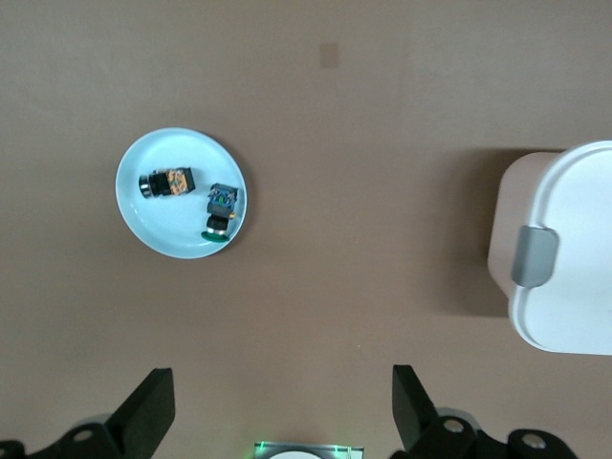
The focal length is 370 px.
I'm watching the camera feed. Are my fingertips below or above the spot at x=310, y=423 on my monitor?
above
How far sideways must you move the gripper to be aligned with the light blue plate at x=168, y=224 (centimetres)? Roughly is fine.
20 left
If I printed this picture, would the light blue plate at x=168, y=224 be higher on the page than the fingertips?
yes
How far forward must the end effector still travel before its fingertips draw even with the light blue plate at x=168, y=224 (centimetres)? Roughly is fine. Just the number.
38
